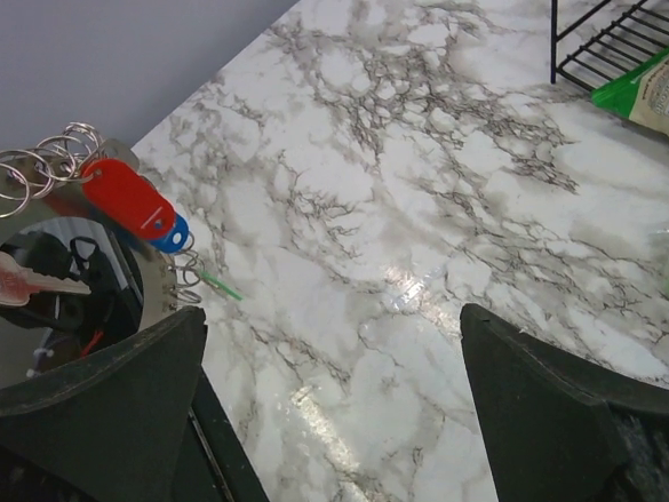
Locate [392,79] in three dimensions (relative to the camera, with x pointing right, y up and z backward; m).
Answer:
(0.072, 0.211, -0.551)

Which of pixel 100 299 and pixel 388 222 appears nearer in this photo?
pixel 388 222

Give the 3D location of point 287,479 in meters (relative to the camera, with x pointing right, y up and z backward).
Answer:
(-0.040, -0.194, -0.378)

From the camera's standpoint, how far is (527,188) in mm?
412

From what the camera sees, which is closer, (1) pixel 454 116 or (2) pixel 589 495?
(2) pixel 589 495

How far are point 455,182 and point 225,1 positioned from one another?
497 mm

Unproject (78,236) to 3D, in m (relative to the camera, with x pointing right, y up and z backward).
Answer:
(-0.343, 0.020, -0.607)

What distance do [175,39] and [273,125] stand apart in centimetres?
24.1

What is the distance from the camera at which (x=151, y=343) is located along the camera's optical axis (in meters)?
0.110

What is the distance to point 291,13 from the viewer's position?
71.3 cm

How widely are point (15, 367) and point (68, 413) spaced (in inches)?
24.95

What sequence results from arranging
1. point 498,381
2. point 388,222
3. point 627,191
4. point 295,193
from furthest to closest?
1. point 295,193
2. point 388,222
3. point 627,191
4. point 498,381

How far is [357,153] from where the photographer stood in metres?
0.517

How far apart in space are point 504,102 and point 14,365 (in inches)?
26.67

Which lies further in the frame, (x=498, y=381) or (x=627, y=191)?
(x=627, y=191)

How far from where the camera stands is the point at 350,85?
0.577 m

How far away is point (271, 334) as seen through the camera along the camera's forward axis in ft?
1.482

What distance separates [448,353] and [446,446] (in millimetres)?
73

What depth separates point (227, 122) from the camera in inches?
25.45

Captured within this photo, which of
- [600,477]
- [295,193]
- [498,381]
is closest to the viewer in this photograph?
[600,477]

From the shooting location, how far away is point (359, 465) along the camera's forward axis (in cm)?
36.0

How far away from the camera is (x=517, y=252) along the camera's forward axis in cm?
38.8

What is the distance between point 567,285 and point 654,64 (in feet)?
0.612
